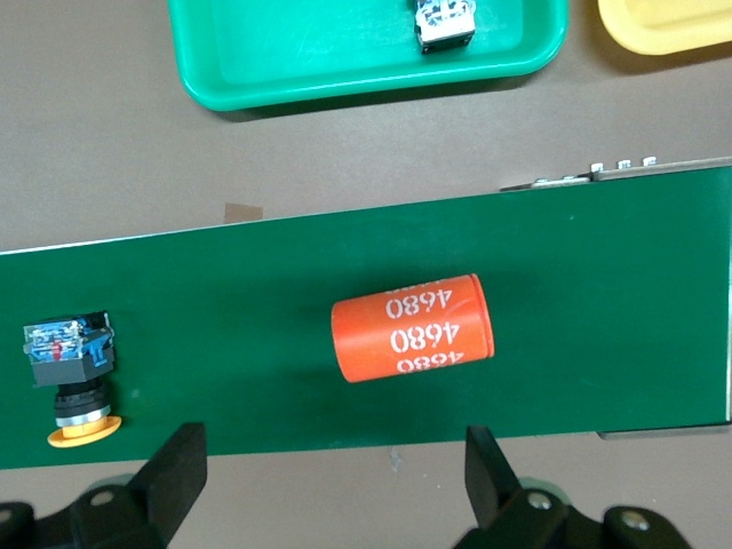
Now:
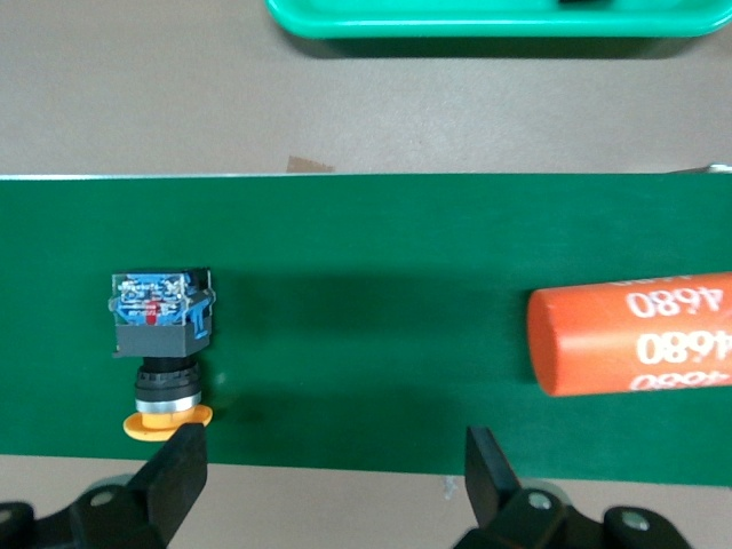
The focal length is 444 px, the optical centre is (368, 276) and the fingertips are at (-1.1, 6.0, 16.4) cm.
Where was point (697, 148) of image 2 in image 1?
[553, 158]
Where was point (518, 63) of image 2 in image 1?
[399, 105]
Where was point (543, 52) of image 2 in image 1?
[418, 94]
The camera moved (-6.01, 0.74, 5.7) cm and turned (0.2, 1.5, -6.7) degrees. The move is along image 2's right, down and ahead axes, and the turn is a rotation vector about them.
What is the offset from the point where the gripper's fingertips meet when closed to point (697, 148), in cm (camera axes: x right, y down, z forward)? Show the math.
Same point in image 1: (553, 158)
Lens distortion: small
With the camera's turn undone = (553, 158) rotated by (-0.2, -1.5, 6.7) degrees = (552, 182)
Disparity in x = 552 − 697 = -145 px
Pixels from centre = 552 − 368 = 184 px
Depth = (focal length × move right − pixels from centre × move ahead) ÷ disparity = (444 × (-6.01) − 184 × 5.7) ÷ (-145) = (-2668.44 − 1048.8) ÷ (-145) = -3717.24 ÷ (-145) = 25.6 cm
Right of the camera ≈ 19.1 cm
Down from the camera ≈ -7.5 cm
Offset = (right, down, depth) − fingertips = (19.1, -7.5, 25.6) − (-1.1, 6.0, 16.4) = (20.2, -13.5, 9.2) cm
Between the fingers? no
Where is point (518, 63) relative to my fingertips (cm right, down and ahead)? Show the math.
Same point in image 1: (399, 105)
Lens distortion: small
With the camera's turn undone = (399, 105) rotated by (-0.2, -1.5, 6.7) degrees = (407, 111)
Disparity in x = 407 − 518 = -111 px
Pixels from centre = 407 − 368 = 39 px
Depth = (focal length × move right − pixels from centre × move ahead) ÷ disparity = (444 × (-6.01) − 39 × 5.7) ÷ (-111) = (-2668.44 − 222.3) ÷ (-111) = -2890.74 ÷ (-111) = 26.0 cm
Right of the camera ≈ 8.9 cm
Down from the camera ≈ -12.6 cm
Offset = (right, down, depth) − fingertips = (8.9, -12.6, 26.0) − (-1.1, 6.0, 16.4) = (10.0, -18.6, 9.6) cm
Between the fingers? no
